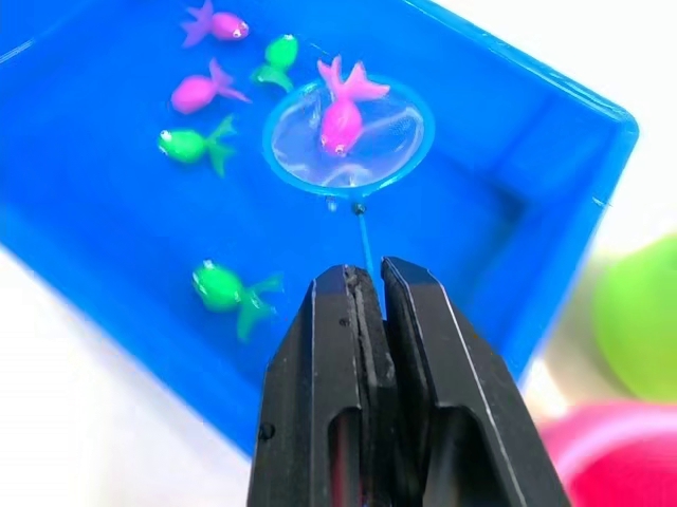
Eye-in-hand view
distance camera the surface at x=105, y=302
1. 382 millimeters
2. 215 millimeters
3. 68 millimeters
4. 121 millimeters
4

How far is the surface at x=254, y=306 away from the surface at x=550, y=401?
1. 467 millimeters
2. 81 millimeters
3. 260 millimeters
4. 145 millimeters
4

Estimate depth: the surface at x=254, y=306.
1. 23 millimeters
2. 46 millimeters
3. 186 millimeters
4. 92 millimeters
3

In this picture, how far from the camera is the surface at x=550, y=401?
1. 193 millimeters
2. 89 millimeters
1

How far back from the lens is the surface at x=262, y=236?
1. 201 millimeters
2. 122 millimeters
1

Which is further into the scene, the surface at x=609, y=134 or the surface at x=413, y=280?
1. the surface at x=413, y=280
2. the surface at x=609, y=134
2

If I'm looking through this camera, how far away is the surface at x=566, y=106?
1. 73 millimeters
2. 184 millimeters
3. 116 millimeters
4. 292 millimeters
2

